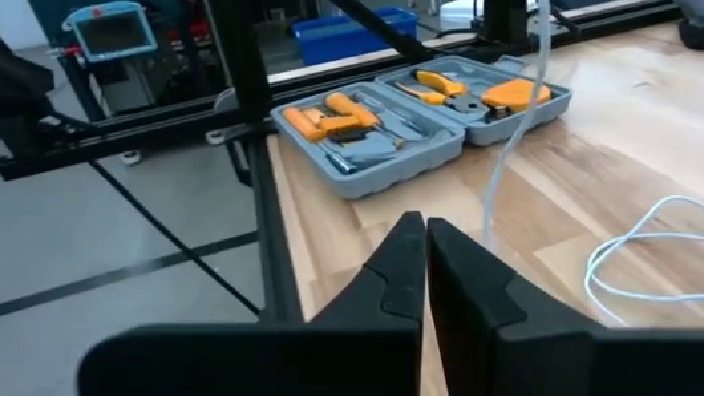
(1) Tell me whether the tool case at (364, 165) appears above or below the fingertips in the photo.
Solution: Above
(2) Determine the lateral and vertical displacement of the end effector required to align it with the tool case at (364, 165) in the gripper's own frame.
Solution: Left by 2.8 cm, down by 7.1 cm
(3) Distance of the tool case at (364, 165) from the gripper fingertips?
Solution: About 23.8 cm
